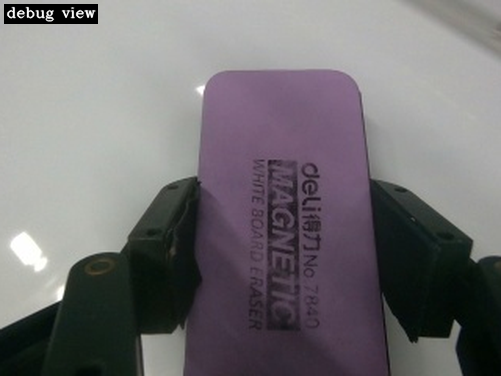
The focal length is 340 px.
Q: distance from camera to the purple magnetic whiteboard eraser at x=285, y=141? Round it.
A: approximately 0.09 meters
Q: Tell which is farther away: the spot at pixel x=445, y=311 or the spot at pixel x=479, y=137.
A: the spot at pixel x=479, y=137
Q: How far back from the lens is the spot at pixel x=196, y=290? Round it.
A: approximately 0.08 meters
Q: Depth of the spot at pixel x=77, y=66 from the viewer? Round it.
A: approximately 0.15 meters
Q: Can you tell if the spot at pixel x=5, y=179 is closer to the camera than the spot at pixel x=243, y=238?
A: no
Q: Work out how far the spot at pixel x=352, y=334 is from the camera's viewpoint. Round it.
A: approximately 0.07 meters
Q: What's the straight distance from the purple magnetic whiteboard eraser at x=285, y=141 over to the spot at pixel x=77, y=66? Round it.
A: approximately 0.11 meters
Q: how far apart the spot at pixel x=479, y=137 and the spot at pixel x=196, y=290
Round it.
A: approximately 0.12 meters
